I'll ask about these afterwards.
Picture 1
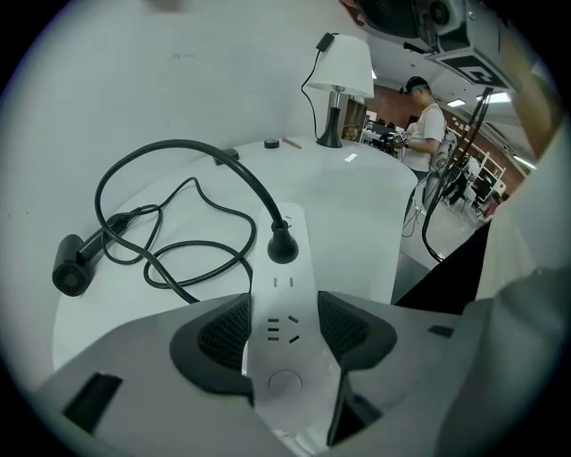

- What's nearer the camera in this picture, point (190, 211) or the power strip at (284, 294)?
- The power strip at (284, 294).
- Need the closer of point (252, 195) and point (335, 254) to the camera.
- Point (335, 254).
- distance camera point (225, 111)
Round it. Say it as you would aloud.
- Thirty-two centimetres.
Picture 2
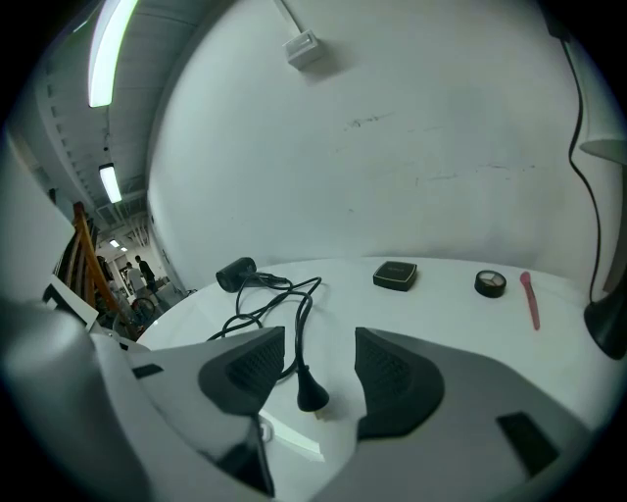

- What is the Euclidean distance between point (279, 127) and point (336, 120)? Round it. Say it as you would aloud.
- Sixteen centimetres.
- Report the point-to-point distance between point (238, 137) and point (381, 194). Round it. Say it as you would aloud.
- Forty-nine centimetres.
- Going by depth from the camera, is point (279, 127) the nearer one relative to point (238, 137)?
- Yes.
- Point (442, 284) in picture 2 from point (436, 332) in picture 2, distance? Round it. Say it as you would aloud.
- Nine centimetres.
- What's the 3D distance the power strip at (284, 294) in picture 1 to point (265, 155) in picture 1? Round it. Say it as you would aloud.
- Thirty-four centimetres.
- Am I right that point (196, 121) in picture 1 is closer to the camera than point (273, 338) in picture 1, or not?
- No.
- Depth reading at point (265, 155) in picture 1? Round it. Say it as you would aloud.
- Thirty-three centimetres.
